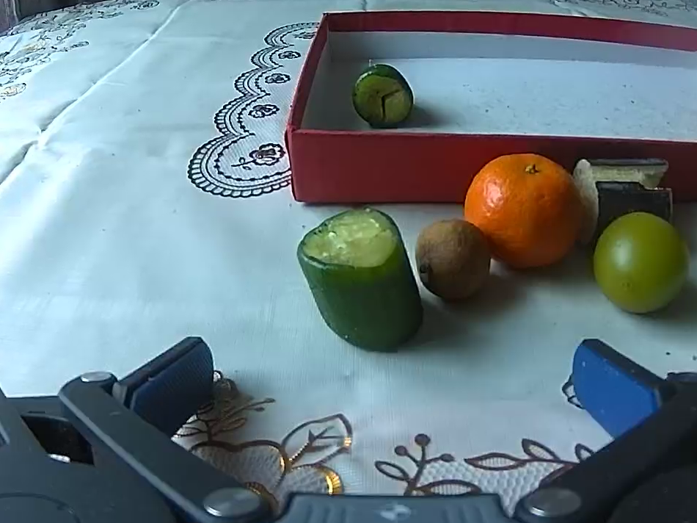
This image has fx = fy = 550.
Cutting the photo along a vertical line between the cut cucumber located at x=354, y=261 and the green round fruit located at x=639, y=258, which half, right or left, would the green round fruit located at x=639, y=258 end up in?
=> right
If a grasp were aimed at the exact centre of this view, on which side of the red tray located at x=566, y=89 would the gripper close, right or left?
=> left
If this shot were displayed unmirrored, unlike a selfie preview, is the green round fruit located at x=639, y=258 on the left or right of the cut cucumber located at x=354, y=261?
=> right
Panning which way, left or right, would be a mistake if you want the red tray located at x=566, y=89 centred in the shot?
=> left
